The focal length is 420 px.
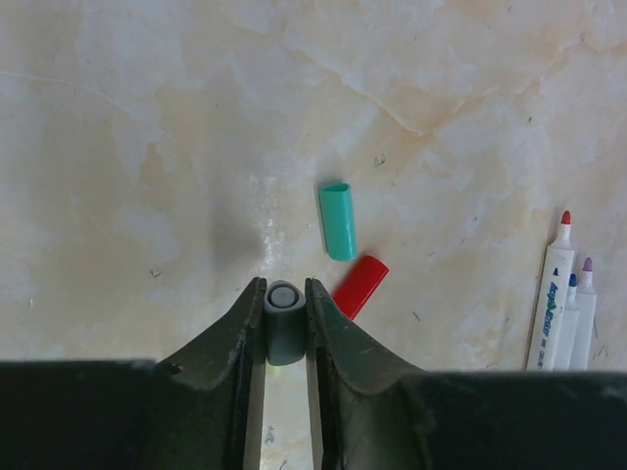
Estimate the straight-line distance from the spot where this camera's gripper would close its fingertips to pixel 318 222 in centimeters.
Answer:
3.8

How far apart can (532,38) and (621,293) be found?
188 millimetres

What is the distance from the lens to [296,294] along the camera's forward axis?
12.9 centimetres

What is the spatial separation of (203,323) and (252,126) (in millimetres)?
79

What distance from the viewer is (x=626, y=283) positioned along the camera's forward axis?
290 mm

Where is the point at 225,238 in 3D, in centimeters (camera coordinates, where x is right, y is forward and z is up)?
(-3.4, 16.0, -0.1)

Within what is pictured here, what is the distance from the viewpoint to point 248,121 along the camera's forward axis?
152 millimetres

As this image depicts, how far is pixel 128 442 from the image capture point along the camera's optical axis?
0.030 meters

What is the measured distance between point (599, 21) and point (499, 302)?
0.487ft

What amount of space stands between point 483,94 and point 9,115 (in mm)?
186

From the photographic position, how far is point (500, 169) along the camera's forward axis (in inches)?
8.36

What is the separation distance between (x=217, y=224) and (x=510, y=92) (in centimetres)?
14.9

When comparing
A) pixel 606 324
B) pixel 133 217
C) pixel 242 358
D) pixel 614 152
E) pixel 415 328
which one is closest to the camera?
pixel 242 358

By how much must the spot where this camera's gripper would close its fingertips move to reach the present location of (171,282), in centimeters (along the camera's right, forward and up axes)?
(-4.3, 0.7, 0.2)

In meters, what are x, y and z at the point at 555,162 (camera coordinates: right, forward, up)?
(0.126, 0.228, 0.038)

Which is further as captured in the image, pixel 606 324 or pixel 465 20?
pixel 606 324

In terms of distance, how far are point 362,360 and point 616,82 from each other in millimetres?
238

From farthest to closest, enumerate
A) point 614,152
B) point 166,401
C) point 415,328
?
point 614,152 → point 415,328 → point 166,401

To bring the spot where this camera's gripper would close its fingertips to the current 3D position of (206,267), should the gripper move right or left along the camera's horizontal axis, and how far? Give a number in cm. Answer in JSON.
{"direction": "left", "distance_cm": 3.1}

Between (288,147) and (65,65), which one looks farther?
(288,147)

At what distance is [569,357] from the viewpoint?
0.869 ft

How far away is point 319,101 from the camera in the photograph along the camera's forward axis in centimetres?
16.2

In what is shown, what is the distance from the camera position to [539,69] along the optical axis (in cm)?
20.6

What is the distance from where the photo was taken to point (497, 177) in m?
0.213

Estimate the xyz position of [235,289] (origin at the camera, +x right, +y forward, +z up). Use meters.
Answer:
(-0.031, 0.168, -0.022)

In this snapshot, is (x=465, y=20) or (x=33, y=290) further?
(x=465, y=20)

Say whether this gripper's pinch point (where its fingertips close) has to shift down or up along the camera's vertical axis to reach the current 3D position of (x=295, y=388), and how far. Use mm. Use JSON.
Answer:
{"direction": "down", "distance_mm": 51}
